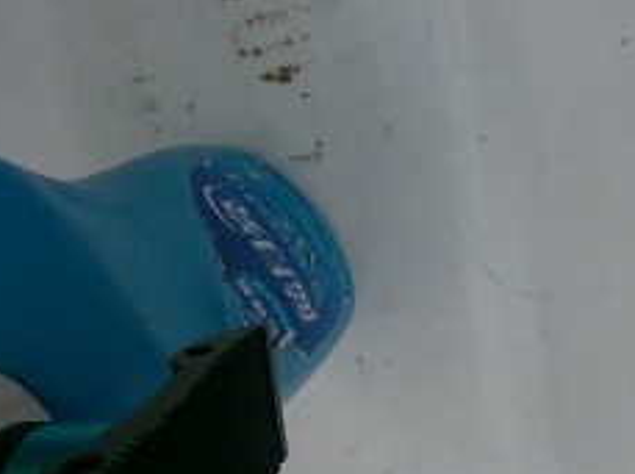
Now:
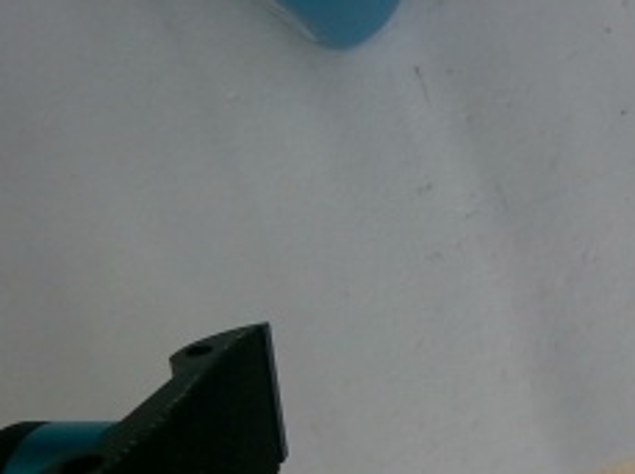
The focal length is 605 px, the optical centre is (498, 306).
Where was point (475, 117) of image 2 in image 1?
[403, 401]
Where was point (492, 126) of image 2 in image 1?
[416, 409]
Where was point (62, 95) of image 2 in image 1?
hidden
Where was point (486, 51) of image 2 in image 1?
[419, 352]
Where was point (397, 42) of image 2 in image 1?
[345, 336]
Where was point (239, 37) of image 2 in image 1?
hidden
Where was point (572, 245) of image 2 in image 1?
out of view
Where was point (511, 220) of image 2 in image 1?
out of view
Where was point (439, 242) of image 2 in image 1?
out of view
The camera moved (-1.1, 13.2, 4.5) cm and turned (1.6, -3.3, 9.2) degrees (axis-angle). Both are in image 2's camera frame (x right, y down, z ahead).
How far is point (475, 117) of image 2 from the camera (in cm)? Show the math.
Same point in image 1: (403, 401)
Lens distortion: small
With the camera's turn undone = (403, 401) rotated by (-1.6, 3.3, -9.2) degrees = (456, 429)
Parallax in y = 429 - 117 = 312 px
Pixels from centre = 429 - 306 = 123 px
Depth = (focal length × move down - pixels from centre × move ahead) / parallax = (605 × 13.2 - 123 × 4.5) / 312 = (7986 - 553.5) / 312 = 7432.5 / 312 = 23.8 cm
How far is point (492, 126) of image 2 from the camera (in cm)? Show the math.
Same point in image 1: (416, 409)
Lens distortion: small
With the camera's turn undone = (416, 409) rotated by (-1.6, 3.3, -9.2) degrees = (470, 435)
Parallax in y = 435 - 126 = 309 px
Pixels from centre = 435 - 306 = 129 px
Depth = (focal length × move down - pixels from centre × move ahead) / parallax = (605 × 13.2 - 129 × 4.5) / 309 = (7986 - 580.5) / 309 = 7405.5 / 309 = 24.0 cm
